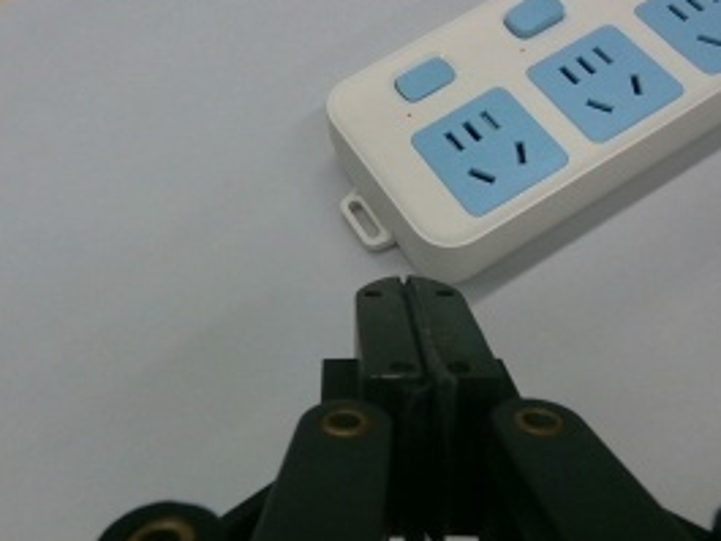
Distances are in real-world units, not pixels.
Between the spot at pixel (297, 186) and the spot at pixel (47, 297), the distance is 9.6cm.
Depth-wise, of the spot at pixel (156, 400) and the spot at pixel (6, 213), the nearer is the spot at pixel (156, 400).
Between the spot at pixel (175, 487) and the spot at pixel (47, 297), the one that lies farther from the camera is the spot at pixel (47, 297).
Measured from the camera, the closer of the spot at pixel (197, 80) and the spot at pixel (395, 210) is the spot at pixel (395, 210).
Taking depth into account, the spot at pixel (175, 487) and the spot at pixel (156, 400) are 2.8cm apart.
From the spot at pixel (6, 213) to the spot at pixel (395, 210) it is 15.2cm.
